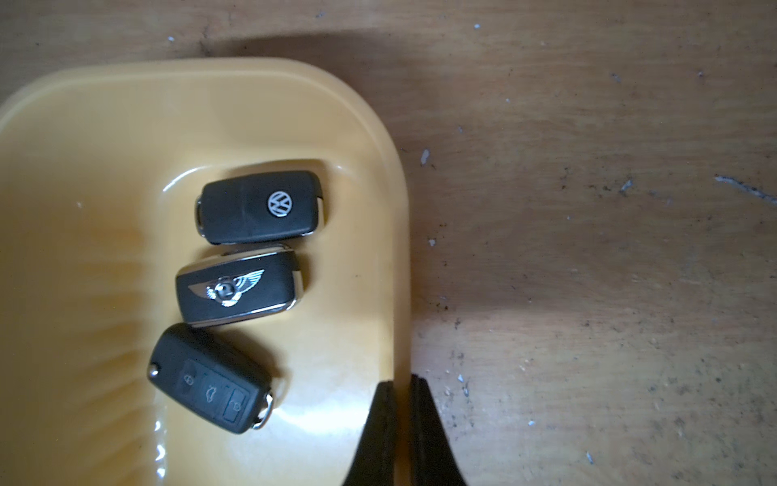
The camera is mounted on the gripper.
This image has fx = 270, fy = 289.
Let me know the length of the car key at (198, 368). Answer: Judging from the image, the car key at (198, 368) is about 7cm long.
